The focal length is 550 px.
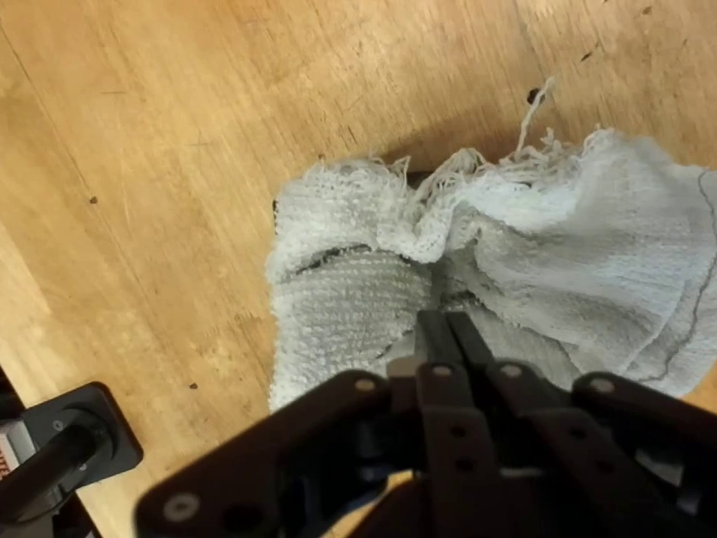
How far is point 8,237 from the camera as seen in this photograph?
16.07 inches

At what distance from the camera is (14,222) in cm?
40.4

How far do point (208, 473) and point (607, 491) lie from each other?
63mm

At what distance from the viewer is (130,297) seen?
0.404 m

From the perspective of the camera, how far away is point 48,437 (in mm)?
434

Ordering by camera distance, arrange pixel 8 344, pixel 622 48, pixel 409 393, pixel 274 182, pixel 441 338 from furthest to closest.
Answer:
pixel 8 344, pixel 274 182, pixel 622 48, pixel 441 338, pixel 409 393

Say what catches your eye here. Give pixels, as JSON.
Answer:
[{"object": "towel", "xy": [349, 299]}]

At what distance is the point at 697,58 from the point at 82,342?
0.451 meters

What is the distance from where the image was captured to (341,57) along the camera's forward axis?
0.339m

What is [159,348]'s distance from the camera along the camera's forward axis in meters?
0.411

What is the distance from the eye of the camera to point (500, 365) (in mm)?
132

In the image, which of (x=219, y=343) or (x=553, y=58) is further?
(x=219, y=343)

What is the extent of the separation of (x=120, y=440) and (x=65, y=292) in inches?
4.85

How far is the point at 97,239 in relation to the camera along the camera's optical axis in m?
0.396

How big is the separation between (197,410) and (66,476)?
10.4cm

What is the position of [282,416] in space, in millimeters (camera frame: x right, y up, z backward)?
(-15, -29, -109)

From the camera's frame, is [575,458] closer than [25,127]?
Yes

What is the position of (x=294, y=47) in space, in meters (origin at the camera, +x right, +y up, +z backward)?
(-0.040, 0.138, -0.342)
